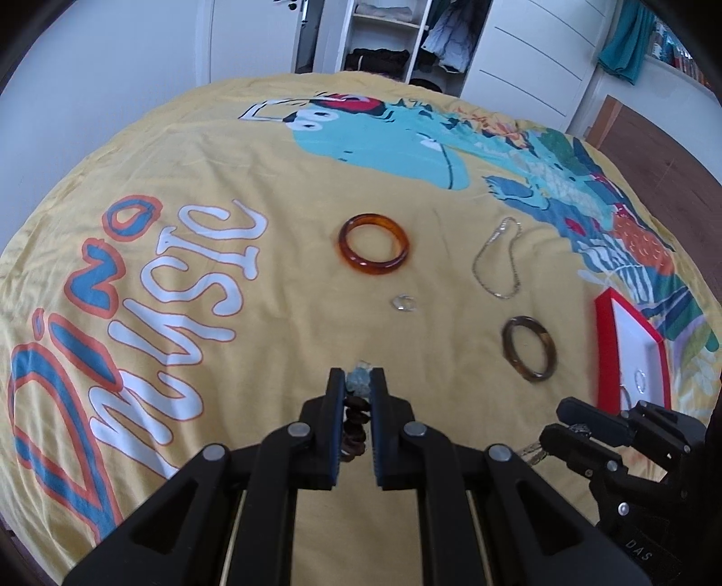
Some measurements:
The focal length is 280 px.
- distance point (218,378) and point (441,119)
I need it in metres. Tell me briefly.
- Point (218,378) and point (441,119) are 0.785 metres apart.
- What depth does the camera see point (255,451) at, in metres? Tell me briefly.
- Measured from the camera, point (255,451) is 0.074 metres away.
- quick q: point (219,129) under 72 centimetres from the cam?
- Yes
